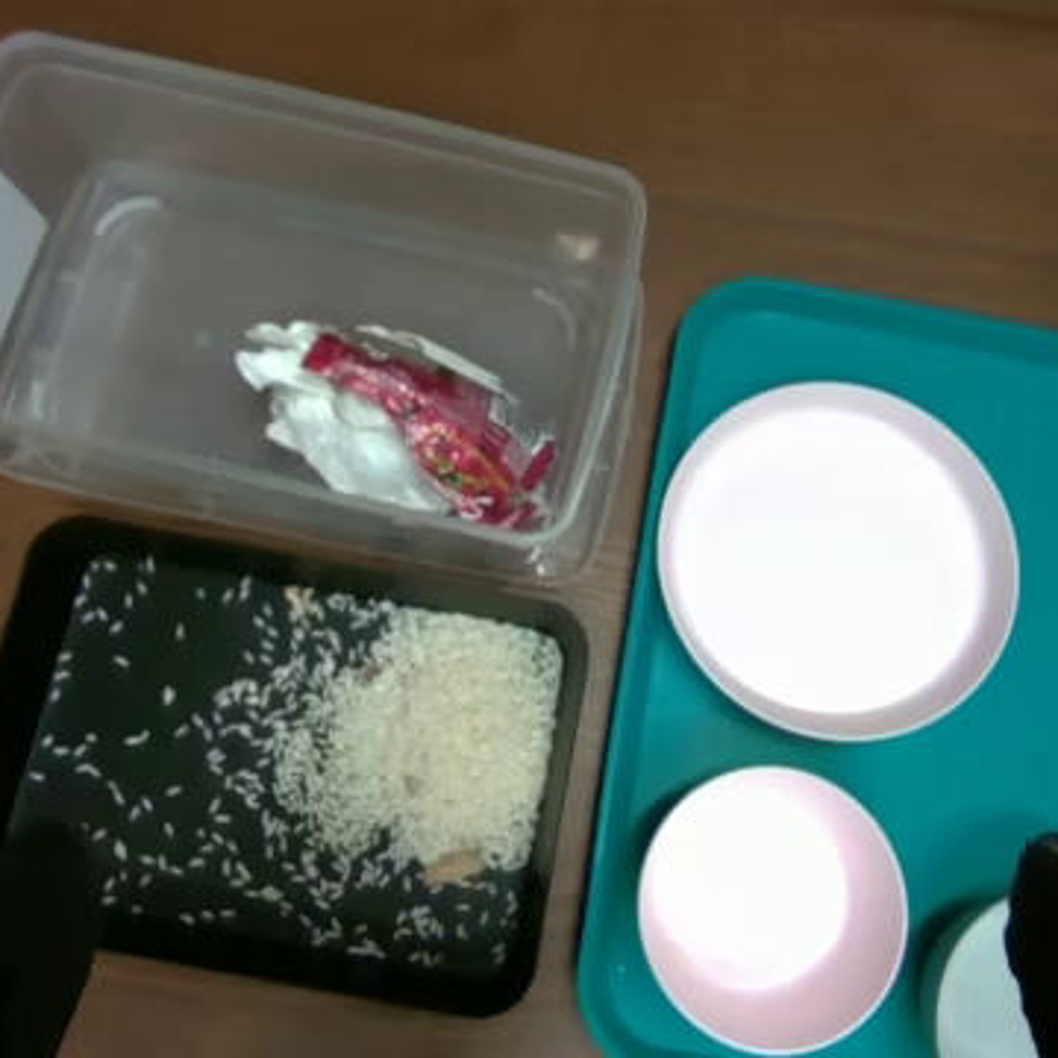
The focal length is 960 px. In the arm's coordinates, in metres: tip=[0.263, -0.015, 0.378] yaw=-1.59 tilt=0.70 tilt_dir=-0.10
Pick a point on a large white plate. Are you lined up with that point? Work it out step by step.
Large white plate: pixel (839, 553)
Going straight down, the gripper lands at: (498, 791)
Error right in the picture ~ 0.175 m
Error up in the picture ~ 0.122 m
Picture right, in the arm's axes = (cos(yaw), sin(yaw)) = (cos(-1.59), sin(-1.59)) = (-0.019, -1.000)
Picture up, in the arm's axes = (-sin(yaw), cos(yaw)) = (1.000, -0.019)
Move = error right * picture right + error up * picture up = 0.175 * (-0.019, -1.000) + 0.122 * (1.000, -0.019) = (0.119, -0.177) m
Goal = tip + move = (0.263, -0.015) + (0.119, -0.177) = (0.382, -0.192) m
Distance to move = sqrt(0.119**2 + (-0.177)**2) = 0.213 m
Lined up (within 0.02 m)? 0.213 >= 0.02, so no
